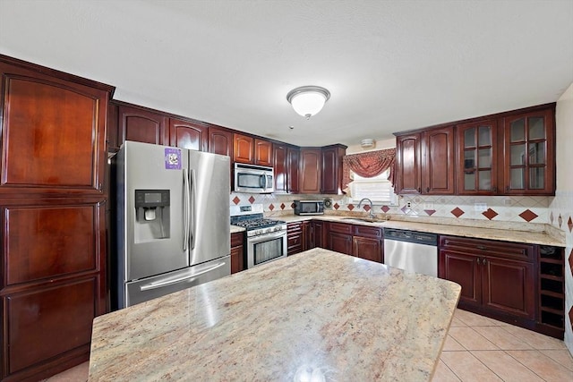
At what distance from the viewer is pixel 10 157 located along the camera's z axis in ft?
4.93

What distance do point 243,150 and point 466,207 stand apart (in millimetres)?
3115

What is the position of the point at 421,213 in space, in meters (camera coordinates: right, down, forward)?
(2.01, 0.33, 3.40)

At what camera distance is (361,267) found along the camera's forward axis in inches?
56.8

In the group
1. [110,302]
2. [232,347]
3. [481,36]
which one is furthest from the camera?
[110,302]

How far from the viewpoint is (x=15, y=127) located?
1.52 metres

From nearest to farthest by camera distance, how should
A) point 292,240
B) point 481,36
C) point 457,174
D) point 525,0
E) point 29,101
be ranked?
point 525,0, point 481,36, point 29,101, point 457,174, point 292,240

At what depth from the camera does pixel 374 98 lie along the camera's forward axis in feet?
6.97

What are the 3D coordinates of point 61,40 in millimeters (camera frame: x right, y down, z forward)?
(-1307, -873, 1326)

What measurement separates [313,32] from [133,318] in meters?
1.60

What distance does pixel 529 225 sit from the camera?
102 inches

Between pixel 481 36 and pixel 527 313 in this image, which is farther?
pixel 527 313

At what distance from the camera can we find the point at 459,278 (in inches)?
100

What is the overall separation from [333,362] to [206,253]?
6.17 ft

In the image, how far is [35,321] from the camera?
1588 millimetres

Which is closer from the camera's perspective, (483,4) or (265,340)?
(265,340)

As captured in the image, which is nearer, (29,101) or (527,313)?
(29,101)

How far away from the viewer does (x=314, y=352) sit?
68cm

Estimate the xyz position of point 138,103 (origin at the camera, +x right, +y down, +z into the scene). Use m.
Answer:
(-1.46, -0.86, 2.25)

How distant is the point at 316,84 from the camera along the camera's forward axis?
184 cm

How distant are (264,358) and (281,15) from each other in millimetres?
1448

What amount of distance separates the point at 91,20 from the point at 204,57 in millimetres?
564

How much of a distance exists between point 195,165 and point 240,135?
47.4 inches
